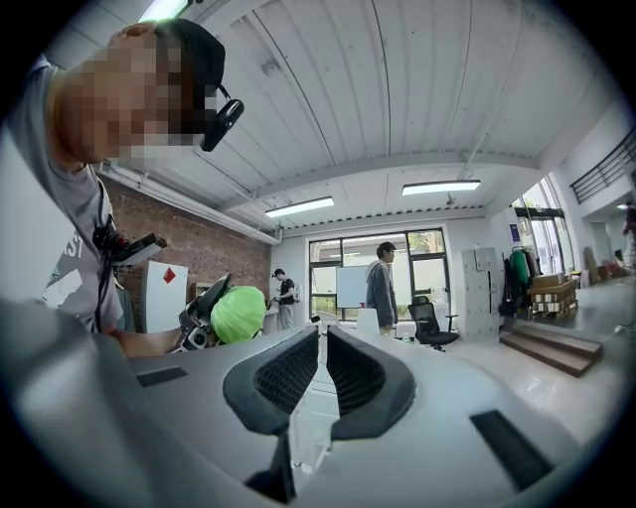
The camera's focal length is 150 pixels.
The image puts the cabbage at (239, 314) at a depth of 0.19m.
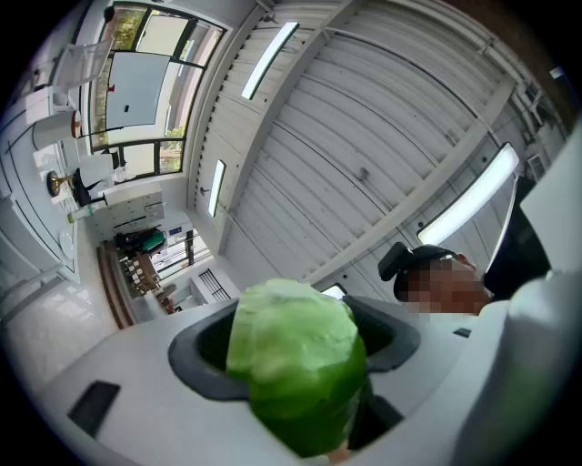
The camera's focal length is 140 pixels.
The image puts the spot at pixel (269, 140) at a depth of 1.71m.
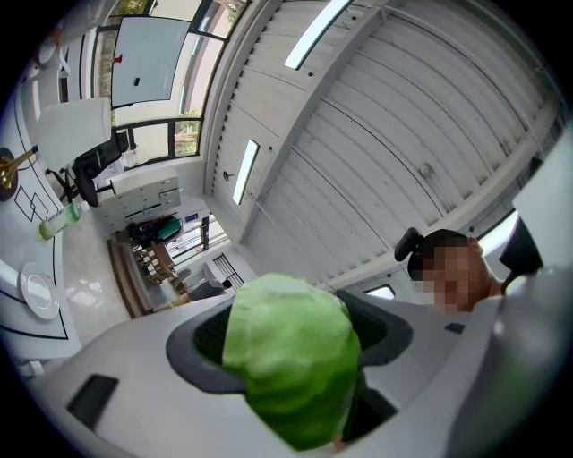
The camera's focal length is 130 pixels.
The image puts the spot at pixel (332, 231) at a depth of 1.83m.
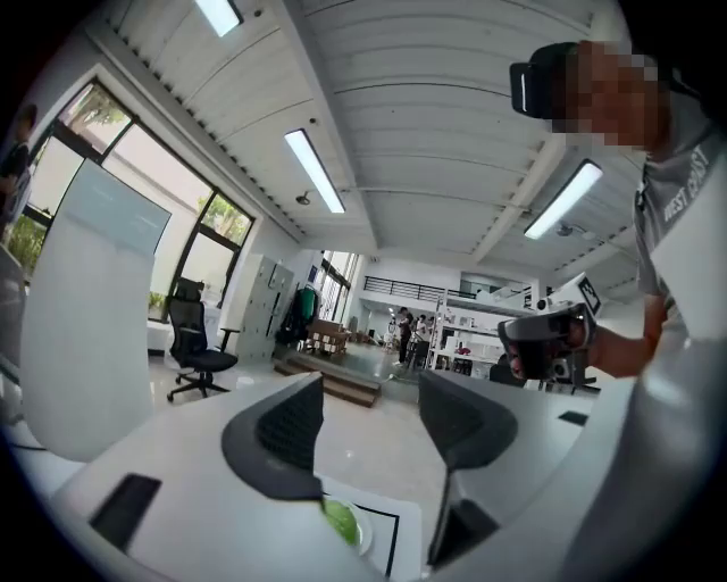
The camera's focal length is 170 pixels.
The image puts the spot at pixel (508, 193) at a depth of 1.49m.
